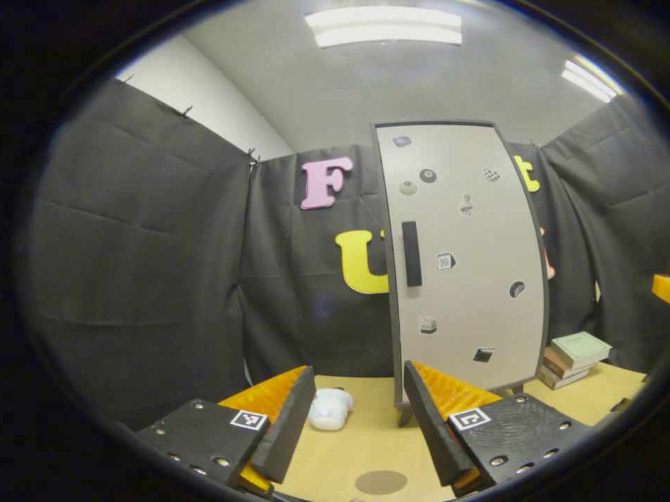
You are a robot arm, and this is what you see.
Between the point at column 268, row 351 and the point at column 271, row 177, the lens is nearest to the point at column 268, row 351.
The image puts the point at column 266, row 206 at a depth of 1347 millimeters.
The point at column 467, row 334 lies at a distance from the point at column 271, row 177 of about 1474 millimeters.
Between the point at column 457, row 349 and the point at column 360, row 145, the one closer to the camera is the point at column 457, row 349.
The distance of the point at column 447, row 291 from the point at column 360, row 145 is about 1252 millimeters.
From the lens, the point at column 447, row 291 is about 469 millimeters away.
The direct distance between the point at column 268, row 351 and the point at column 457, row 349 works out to 1010 millimeters.
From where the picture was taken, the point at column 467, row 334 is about 424 millimeters away.
